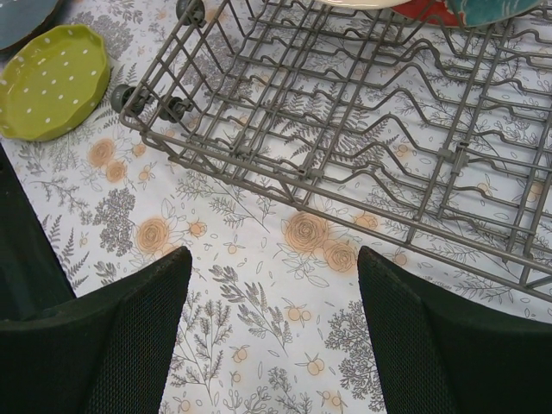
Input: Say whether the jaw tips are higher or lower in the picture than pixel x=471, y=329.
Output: Higher
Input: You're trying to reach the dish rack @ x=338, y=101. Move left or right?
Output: Right
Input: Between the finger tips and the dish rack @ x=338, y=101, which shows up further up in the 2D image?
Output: The dish rack @ x=338, y=101
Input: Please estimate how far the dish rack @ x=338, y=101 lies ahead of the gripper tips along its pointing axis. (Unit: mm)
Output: About 237 mm
